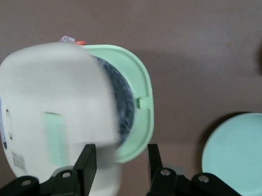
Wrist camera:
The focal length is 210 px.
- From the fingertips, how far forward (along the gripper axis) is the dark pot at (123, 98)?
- ~10.4 centimetres
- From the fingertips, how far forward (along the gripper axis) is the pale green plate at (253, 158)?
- ~25.9 centimetres
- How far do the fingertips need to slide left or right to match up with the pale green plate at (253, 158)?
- 24.6 centimetres right
